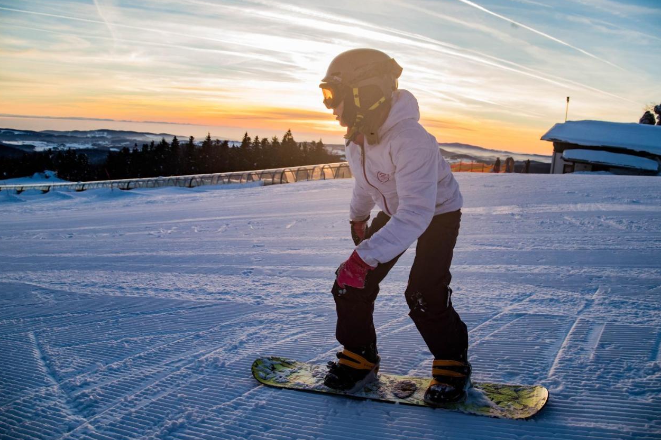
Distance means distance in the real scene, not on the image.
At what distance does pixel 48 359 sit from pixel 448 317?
111 inches

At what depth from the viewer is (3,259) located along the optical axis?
7.03 m

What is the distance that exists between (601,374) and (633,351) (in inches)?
17.5

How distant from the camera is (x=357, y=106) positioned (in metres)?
2.51

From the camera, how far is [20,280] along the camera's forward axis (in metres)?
5.59

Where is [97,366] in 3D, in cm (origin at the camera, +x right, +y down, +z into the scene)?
(-160, 101, 312)

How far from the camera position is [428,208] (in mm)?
2358

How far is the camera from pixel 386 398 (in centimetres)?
261

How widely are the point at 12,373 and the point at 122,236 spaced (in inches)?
228

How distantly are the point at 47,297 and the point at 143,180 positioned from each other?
26.1 m

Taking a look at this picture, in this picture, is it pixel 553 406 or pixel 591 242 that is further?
pixel 591 242

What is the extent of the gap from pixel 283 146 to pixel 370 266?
77.4m

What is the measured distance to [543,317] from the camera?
3626 millimetres

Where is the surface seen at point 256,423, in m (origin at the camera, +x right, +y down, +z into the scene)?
(-0.40, 1.09, 2.43)

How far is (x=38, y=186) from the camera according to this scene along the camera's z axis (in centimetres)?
2331

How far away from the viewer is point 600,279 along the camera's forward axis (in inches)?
177

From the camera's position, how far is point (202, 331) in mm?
3669

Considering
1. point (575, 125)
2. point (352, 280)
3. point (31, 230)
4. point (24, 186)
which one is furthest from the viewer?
point (575, 125)

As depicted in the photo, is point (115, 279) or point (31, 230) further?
point (31, 230)

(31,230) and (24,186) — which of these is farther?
(24,186)

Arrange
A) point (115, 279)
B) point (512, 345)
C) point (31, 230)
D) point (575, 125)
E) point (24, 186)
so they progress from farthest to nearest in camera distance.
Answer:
point (575, 125) → point (24, 186) → point (31, 230) → point (115, 279) → point (512, 345)

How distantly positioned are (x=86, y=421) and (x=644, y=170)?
35.2m

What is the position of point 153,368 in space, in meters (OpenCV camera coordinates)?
(-1.20, 1.01, 3.07)
